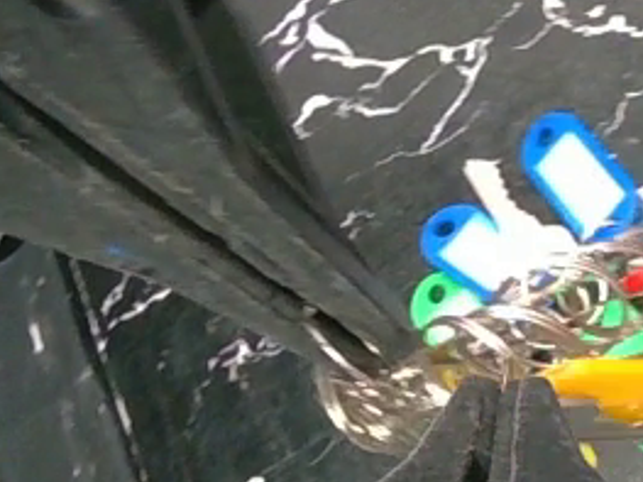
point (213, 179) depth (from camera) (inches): 6.6
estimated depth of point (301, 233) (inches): 6.9
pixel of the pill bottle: Not in this picture.
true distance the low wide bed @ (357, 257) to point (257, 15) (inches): No low wide bed in this image.
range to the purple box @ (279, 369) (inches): No purple box visible.
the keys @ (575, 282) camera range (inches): 6.5
